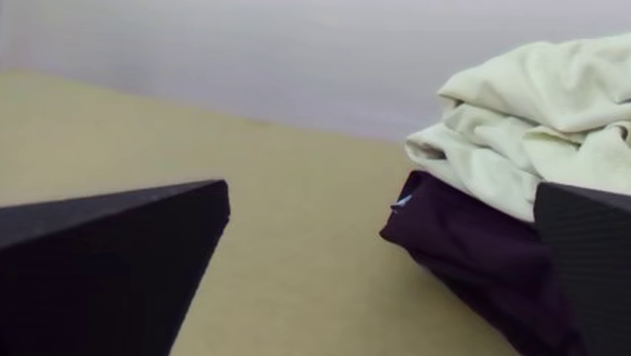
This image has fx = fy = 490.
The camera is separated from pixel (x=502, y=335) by 0.280 meters.
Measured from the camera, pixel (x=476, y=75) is 0.324 meters away.
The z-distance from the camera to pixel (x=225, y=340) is 0.282 meters.
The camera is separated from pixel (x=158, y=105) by 0.698 meters.
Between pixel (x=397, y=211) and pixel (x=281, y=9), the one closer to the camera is pixel (x=397, y=211).
